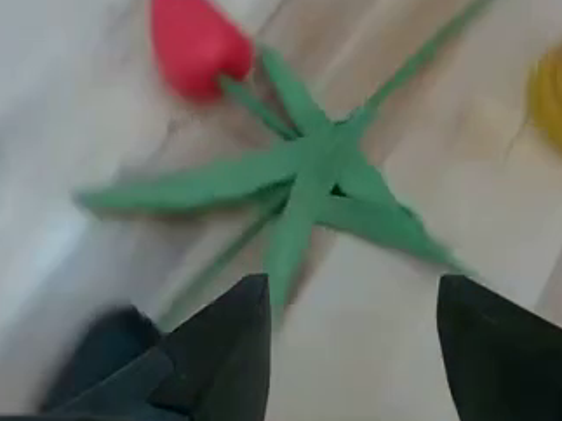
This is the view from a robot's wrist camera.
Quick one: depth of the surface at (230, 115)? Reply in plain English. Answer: 23.2 centimetres or so.
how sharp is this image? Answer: soft and blurry
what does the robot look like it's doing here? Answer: It seems to be reaching down to pick up an artificial flower.
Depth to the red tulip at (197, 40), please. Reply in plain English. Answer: Approximately 20.5 centimetres.
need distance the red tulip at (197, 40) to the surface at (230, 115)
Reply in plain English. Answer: My estimate is 3.6 centimetres.
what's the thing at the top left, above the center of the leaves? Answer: a red tulip-like flower bud
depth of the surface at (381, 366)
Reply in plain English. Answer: 21.7 centimetres.
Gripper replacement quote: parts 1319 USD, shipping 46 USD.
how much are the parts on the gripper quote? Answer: The parts are quoted at 1319 USD.
